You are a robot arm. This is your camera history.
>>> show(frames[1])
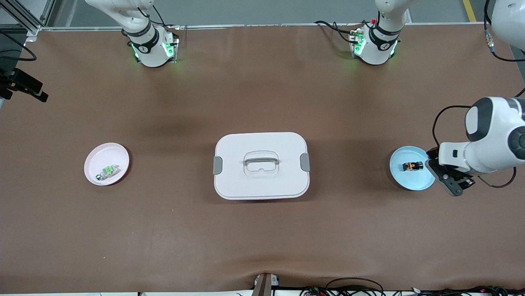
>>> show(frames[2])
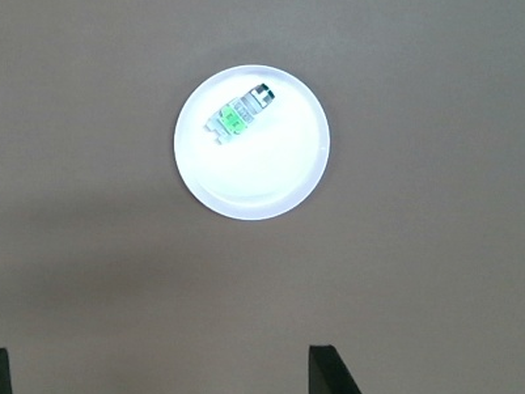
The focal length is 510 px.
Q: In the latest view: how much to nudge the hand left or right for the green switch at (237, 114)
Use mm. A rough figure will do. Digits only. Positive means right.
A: 67
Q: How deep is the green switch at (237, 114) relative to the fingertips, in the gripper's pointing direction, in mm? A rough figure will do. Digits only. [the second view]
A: 434
